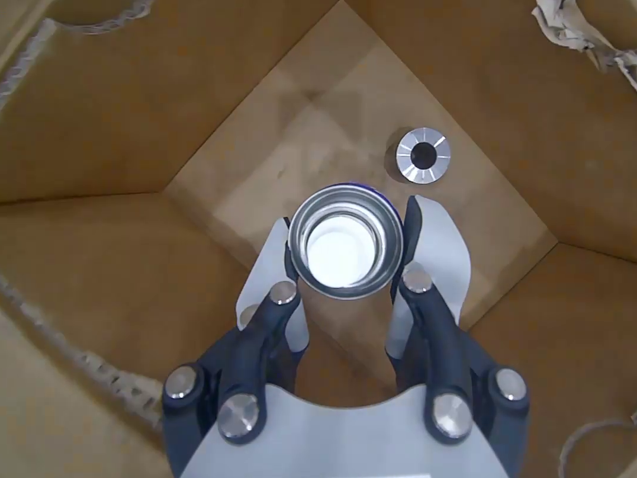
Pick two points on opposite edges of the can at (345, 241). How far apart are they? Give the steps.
Physical span: about 4.1 cm
Edge pixels: (288, 241), (402, 241)
Span in pixels = 402 - 288 = 114 px
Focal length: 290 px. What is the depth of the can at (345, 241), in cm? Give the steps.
Depth = focal length * physical span / span in pixels = 290 * 4.1 / 114 = 10.4 cm
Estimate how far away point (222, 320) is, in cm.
18.2
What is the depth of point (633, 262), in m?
0.195
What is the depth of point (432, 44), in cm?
19.2
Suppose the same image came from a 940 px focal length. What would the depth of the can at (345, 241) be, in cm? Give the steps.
Depth = focal length * physical span / span in pixels = 940 * 4.1 / 114 = 33.8 cm
